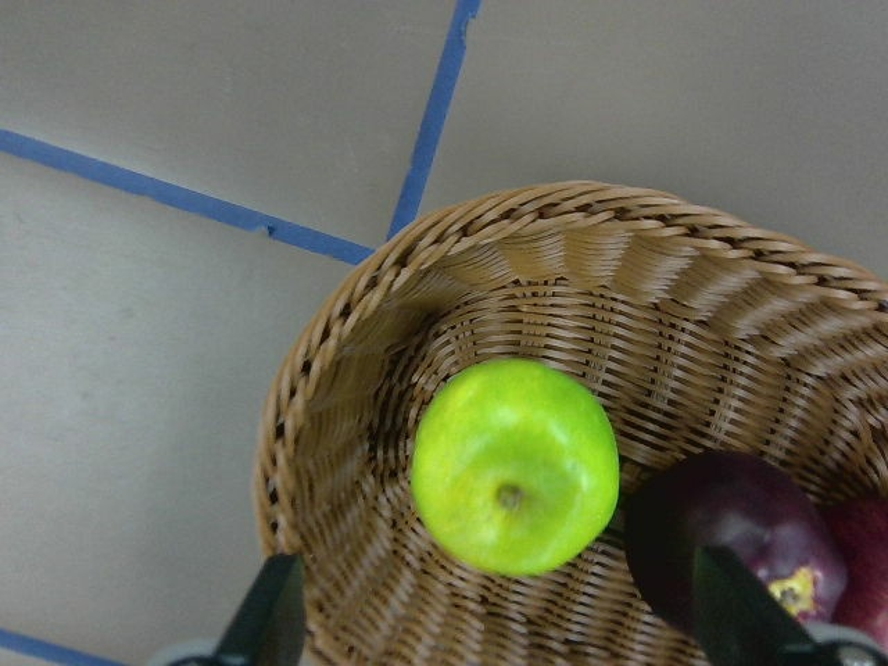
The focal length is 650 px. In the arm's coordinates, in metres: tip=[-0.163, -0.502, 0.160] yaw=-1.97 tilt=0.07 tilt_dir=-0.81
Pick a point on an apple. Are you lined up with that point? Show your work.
Apple: at (516, 461)
Spot straight below the gripper: (475, 486)
Error right in the picture ≈ 0.014 m
Error up in the picture ≈ 0.009 m
Picture right, in the arm's axes = (cos(yaw), sin(yaw)) = (cos(-1.97), sin(-1.97)) = (-0.389, -0.921)
Picture up, in the arm's axes = (-sin(yaw), cos(yaw)) = (0.921, -0.389)
Move = error right * picture right + error up * picture up = 0.014 * (-0.389, -0.921) + 0.009 * (0.921, -0.389) = (0.003, -0.016) m
Goal = tip + move = (-0.163, -0.502) + (0.003, -0.016) = (-0.160, -0.518) m
Length of the move = sqrt(0.003^2 + (-0.016)^2) = 0.016 m
Lined up (within 0.02 m)? 0.016 < 0.02, so yes
